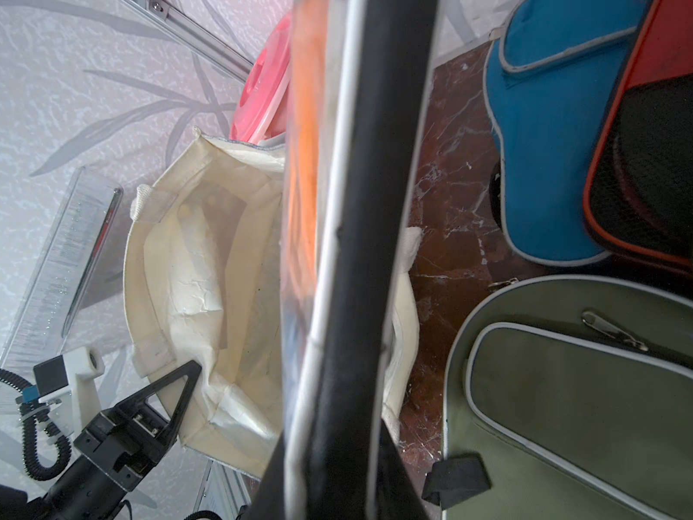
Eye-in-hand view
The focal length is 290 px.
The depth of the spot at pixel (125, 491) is 25.6 cm.
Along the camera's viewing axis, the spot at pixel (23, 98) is 43.9 cm out.
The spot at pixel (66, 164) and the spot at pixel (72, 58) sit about 16.3 cm from each other.
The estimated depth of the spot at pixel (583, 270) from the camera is 23.2 cm.
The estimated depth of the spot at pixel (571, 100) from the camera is 23.7 cm.
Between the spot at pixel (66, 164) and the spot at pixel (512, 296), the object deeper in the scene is the spot at pixel (66, 164).
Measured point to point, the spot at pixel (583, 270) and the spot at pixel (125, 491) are 42.9 cm apart.
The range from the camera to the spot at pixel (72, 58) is 46.6 cm.
